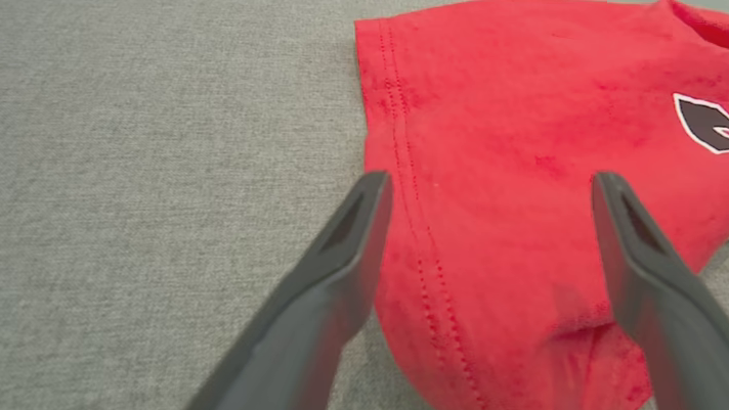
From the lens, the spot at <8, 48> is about 25 cm away.
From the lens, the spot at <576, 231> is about 16 cm away.
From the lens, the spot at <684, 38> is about 23 cm away.
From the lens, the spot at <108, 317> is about 16 cm away.
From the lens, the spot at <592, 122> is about 19 cm away.
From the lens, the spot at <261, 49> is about 25 cm away.
